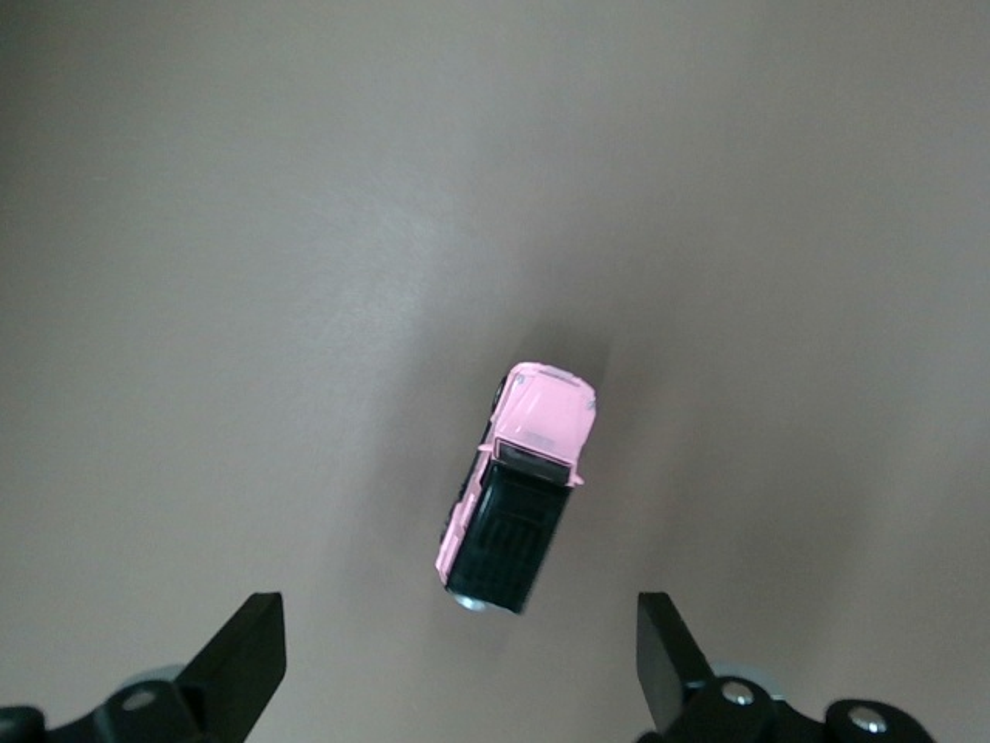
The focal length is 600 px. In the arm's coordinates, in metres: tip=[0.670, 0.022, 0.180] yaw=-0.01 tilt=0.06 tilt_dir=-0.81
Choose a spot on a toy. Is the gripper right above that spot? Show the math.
Toy: pixel (520, 485)
Spot straight below the gripper: (468, 448)
Gap right in the picture: about 0.024 m
Gap up in the picture: about -0.001 m
Picture right, in the arm's axes = (cos(yaw), sin(yaw)) = (cos(-0.01), sin(-0.01)) = (1.000, -0.010)
Picture up, in the arm's axes = (-sin(yaw), cos(yaw)) = (0.010, 1.000)
Move = gap right * picture right + gap up * picture up = 0.024 * (1.000, -0.010) + (-0.001) * (0.010, 1.000) = (0.024, -0.001) m
Target = tip + move = (0.670, 0.022) + (0.024, -0.001) = (0.694, 0.021) m
Length of the move = sqrt(0.024^2 + (-0.001)^2) = 0.024 m
Lined up (within 0.02 m)? 0.024 >= 0.02, so no
